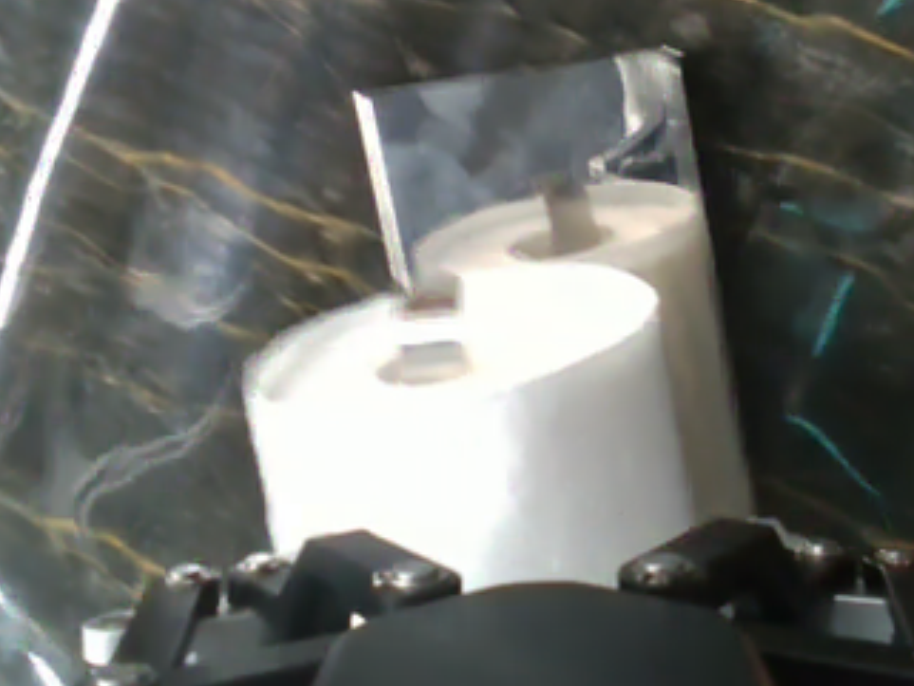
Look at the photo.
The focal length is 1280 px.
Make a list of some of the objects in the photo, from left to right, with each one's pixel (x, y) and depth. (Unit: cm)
- white cylindrical roll: [553, 454]; 27.5 cm
- white cylindrical roll: [656, 231]; 35.2 cm

